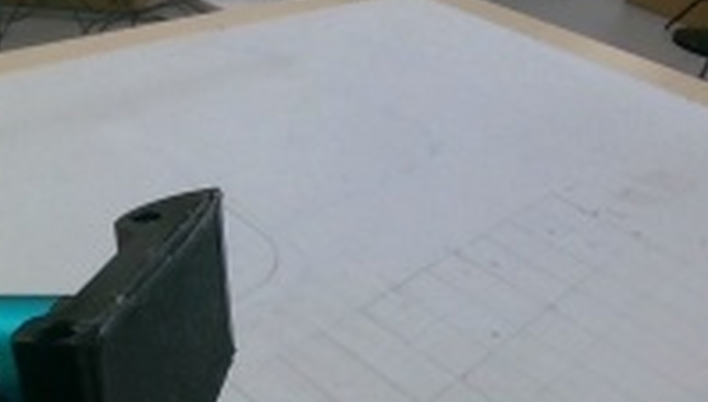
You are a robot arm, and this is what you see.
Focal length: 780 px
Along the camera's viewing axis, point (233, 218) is 336 mm out.
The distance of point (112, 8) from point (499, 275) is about 2215 mm.
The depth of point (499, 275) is 318 mm.
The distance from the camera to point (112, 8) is 2312 mm.
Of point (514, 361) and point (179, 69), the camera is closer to point (514, 361).
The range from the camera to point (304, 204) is 350 mm.
